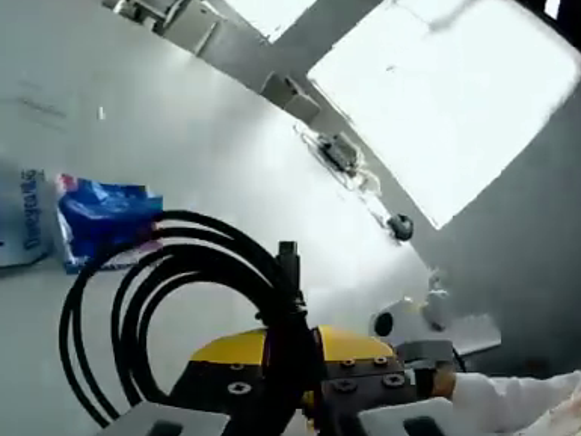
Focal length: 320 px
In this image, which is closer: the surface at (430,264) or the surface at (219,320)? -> Pretty sure it's the surface at (219,320).
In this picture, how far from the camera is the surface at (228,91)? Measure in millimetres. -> I'd say 1003 mm.
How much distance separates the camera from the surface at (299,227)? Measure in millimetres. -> It's 689 mm away.
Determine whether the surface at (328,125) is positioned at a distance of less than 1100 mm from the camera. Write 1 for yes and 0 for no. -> 0
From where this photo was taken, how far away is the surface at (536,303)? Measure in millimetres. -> Approximately 1616 mm.
